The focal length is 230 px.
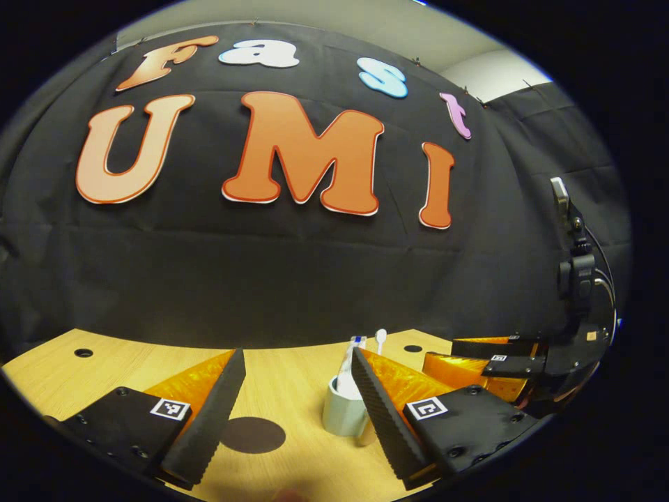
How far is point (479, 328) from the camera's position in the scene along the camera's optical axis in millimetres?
795

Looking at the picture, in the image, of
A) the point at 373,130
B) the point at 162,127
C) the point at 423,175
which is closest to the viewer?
the point at 162,127

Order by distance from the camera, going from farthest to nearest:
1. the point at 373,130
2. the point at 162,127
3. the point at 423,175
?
the point at 423,175 > the point at 373,130 > the point at 162,127

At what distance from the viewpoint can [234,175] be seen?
405 mm

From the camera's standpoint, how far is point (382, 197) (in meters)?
0.57

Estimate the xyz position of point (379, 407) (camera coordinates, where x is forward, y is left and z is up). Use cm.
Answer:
(7.5, -2.4, -7.7)

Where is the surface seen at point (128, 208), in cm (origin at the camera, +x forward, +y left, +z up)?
(31.1, 42.5, 11.0)

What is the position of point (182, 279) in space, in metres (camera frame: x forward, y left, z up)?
(0.396, 0.325, -0.069)

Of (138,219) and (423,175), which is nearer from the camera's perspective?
(138,219)

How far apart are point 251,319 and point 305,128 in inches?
21.24

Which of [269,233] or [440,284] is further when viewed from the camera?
[440,284]

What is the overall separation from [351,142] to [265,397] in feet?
2.27

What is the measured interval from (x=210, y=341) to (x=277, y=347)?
0.18m

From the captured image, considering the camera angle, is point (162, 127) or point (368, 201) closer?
point (162, 127)

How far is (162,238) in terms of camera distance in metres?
0.36

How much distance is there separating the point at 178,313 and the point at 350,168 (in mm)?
572

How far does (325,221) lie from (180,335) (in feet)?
1.58

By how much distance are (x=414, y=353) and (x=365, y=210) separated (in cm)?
49.6

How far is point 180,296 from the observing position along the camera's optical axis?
1.310 feet

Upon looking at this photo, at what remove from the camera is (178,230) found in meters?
0.37

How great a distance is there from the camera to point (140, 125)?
0.28 meters

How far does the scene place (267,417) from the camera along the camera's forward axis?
0.28 m

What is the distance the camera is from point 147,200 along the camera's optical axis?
0.33 m
